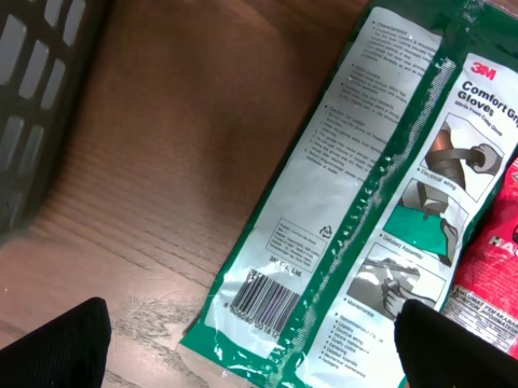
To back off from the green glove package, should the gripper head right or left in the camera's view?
left
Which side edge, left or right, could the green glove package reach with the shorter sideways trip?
right
